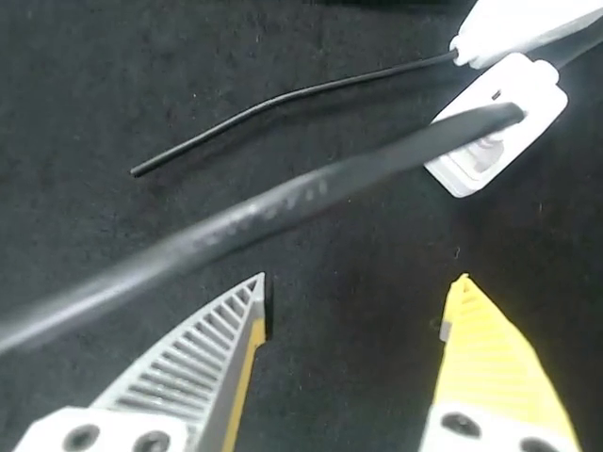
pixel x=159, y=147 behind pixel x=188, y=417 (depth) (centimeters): 9.2
